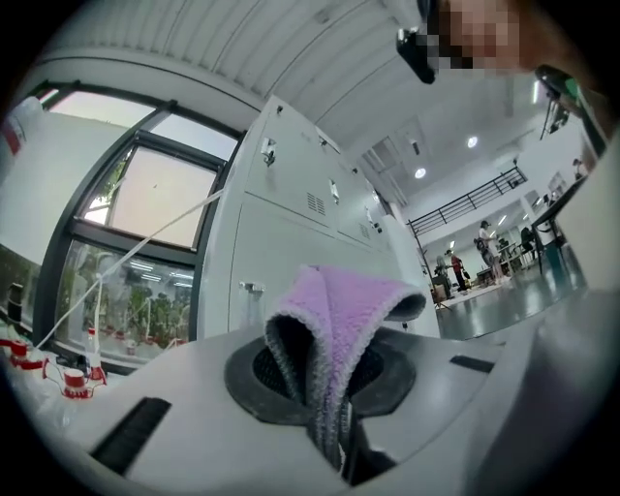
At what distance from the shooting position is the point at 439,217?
508.8cm

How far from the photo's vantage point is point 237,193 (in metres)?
0.258

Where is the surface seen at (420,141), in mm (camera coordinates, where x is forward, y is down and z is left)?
(3616, -3550, -3672)

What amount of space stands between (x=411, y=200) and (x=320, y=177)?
7479 millimetres

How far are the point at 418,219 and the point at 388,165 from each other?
113.73 inches

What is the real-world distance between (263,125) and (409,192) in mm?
7227

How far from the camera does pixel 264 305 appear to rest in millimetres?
216

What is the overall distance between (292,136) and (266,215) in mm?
467

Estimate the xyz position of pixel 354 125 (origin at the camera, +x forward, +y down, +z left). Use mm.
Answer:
(1684, -1728, -597)

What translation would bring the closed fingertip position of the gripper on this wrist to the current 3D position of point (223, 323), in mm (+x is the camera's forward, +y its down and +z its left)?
(55, 49, 127)

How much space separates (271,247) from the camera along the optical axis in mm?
267

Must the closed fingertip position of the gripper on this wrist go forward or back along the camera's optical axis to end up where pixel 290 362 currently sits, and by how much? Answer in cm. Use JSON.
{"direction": "back", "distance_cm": 4.9}

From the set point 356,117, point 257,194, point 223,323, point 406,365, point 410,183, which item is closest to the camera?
point 406,365

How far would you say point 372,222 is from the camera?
2.461 ft

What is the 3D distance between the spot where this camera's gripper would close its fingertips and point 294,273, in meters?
0.175

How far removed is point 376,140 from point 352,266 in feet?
6.900

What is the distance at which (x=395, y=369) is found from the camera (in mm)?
44

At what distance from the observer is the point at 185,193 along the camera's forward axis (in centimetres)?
81.0

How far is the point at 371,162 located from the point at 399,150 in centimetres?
109.7

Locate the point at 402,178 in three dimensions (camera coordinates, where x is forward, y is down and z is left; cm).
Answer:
(503.6, -275.0, -364.2)

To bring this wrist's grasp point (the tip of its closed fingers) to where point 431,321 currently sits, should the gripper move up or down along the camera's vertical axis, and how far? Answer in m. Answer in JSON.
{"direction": "down", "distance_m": 0.468}

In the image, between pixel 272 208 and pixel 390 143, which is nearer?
pixel 272 208

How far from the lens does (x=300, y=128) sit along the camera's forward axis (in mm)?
637

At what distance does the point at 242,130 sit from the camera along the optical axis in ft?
4.427

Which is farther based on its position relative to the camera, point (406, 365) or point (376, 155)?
point (376, 155)

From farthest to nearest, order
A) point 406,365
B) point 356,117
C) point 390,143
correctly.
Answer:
point 390,143 > point 356,117 > point 406,365

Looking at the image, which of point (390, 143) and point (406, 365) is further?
point (390, 143)
